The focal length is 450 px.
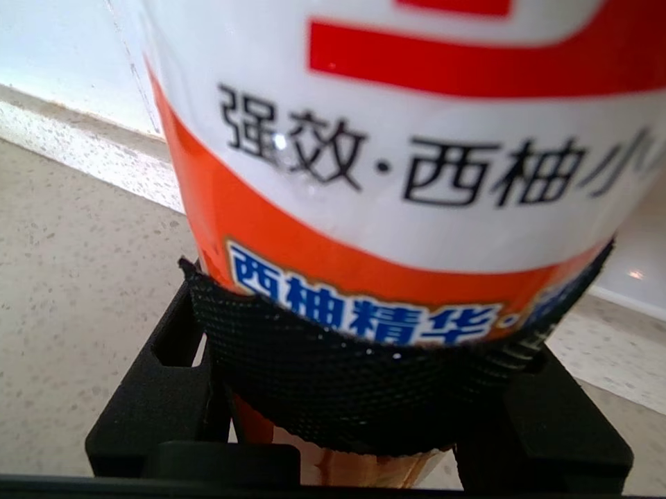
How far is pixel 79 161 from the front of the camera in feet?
0.985

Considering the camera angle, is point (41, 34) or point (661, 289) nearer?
point (661, 289)

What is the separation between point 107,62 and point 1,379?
17.9 centimetres

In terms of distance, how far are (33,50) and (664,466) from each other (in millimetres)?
392

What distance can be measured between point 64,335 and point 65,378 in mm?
25

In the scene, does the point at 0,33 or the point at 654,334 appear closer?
the point at 654,334

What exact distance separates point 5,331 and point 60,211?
0.091 meters

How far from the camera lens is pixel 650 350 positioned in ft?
0.633

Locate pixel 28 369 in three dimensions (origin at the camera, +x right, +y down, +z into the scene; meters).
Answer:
(-0.156, 0.061, 0.218)

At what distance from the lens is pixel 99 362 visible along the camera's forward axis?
0.729 feet

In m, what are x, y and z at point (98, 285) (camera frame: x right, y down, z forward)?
(-0.136, 0.021, 0.251)

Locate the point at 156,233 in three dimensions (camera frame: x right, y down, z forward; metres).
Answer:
(-0.111, -0.010, 0.276)

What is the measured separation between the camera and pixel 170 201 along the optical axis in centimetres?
28.2

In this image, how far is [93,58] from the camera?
0.810 feet

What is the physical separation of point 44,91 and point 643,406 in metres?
0.385

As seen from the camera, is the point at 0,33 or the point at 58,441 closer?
the point at 58,441

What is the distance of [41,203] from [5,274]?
60 mm

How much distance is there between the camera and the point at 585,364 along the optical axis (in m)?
0.217

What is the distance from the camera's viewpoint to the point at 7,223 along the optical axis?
27.8 centimetres

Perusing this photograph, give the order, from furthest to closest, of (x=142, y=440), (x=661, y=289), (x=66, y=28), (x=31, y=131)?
(x=31, y=131)
(x=66, y=28)
(x=661, y=289)
(x=142, y=440)

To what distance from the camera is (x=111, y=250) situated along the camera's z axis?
26.7 centimetres

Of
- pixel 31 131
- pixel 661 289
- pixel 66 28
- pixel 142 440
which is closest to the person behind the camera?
pixel 142 440

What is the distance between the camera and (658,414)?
21.1 cm
